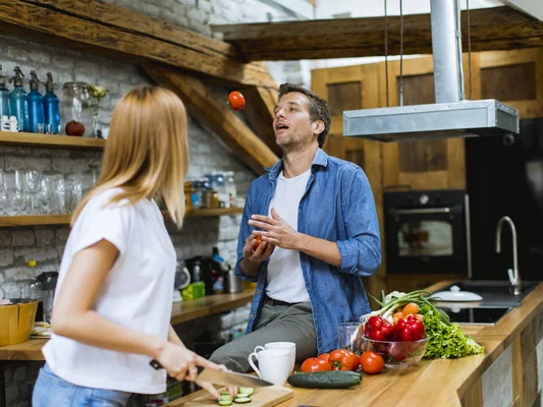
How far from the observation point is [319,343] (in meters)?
3.33

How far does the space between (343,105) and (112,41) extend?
303cm

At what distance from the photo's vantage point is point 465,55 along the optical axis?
6.67m

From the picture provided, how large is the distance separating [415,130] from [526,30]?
95.3 inches

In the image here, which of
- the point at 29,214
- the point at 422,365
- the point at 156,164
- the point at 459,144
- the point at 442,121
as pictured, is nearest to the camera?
the point at 156,164

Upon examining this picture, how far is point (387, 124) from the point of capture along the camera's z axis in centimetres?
364

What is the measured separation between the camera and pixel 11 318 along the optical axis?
13.4ft

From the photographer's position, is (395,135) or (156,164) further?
(395,135)

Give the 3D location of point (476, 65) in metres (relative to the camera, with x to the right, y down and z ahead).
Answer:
(1.76, -1.18, 6.84)

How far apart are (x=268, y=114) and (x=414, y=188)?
4.90 ft

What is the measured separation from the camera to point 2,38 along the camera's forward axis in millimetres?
4556

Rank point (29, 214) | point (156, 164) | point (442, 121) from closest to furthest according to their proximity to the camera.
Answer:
1. point (156, 164)
2. point (442, 121)
3. point (29, 214)

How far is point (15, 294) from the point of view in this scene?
4.61 metres

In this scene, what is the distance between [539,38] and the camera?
5568 millimetres

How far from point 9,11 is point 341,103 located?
394 centimetres

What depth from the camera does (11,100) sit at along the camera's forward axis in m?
4.43

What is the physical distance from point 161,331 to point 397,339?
43.4 inches

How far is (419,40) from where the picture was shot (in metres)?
5.75

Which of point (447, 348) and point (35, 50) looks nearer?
point (447, 348)

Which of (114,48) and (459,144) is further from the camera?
(459,144)

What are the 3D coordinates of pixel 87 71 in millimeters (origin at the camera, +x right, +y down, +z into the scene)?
(-1232, -881, 5288)

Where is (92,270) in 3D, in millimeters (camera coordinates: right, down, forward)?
(-424, 158, 1873)

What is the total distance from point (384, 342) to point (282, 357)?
410 millimetres
